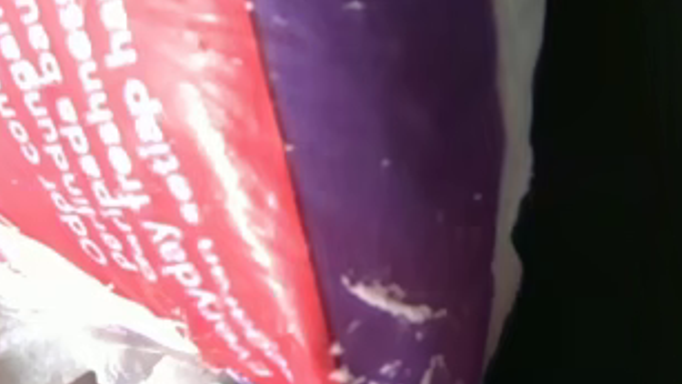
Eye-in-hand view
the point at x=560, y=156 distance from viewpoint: 0.093 meters.
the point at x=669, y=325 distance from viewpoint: 0.095 meters.
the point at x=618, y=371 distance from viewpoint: 0.100 meters.
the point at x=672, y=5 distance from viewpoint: 0.081 meters.
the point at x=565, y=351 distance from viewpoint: 0.103 meters.
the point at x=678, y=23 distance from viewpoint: 0.081 meters.
